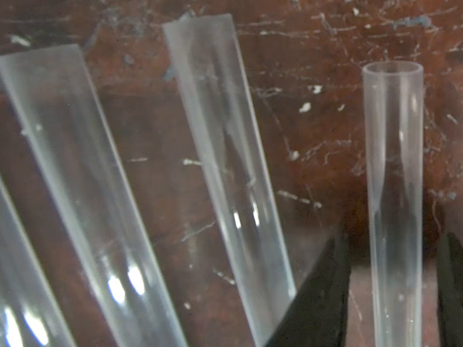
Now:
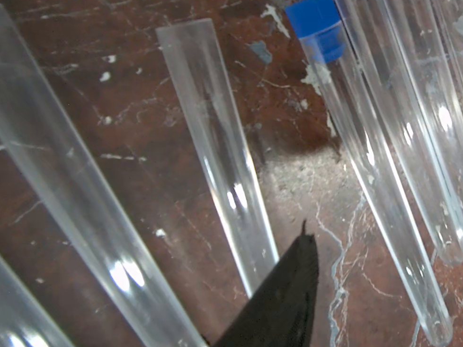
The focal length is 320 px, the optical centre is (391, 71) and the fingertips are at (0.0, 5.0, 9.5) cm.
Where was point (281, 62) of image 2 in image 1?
out of view
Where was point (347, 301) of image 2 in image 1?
out of view
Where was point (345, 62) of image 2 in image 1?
out of view
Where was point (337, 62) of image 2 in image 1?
out of view
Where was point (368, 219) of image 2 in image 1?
out of view
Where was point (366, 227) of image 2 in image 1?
out of view
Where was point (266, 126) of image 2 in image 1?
[461, 198]
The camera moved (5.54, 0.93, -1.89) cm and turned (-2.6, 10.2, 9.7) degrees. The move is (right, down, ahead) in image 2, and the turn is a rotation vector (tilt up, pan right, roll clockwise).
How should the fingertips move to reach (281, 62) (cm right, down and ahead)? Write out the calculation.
Same point in image 1: out of view, so can't triangulate
Estimated depth ≈ 11.4 cm
Right of the camera = (x - centre x) * depth / focal length = (281 - 391) * 11.4 / 320 = -3.9 cm
Down from the camera = (y - centre y) * depth / focal length = (62 - 71) * 11.4 / 320 = -0.3 cm
Offset = (right, down, depth) - fingertips = (-3.9, -0.3, 11.4) - (0.0, 5.0, 9.5) = (-3.9, -5.3, 1.9) cm
Between the fingers? no
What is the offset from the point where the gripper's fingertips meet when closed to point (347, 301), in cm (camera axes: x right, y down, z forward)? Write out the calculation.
Same point in image 1: out of view, so can't triangulate
Estimated depth ≈ 14.6 cm
Right of the camera ≈ -2.0 cm
Down from the camera ≈ 9.9 cm
Offset = (right, down, depth) - fingertips = (-2.0, 9.9, 14.6) - (0.0, 5.0, 9.5) = (-2.0, 4.9, 5.1) cm
Between the fingers? no
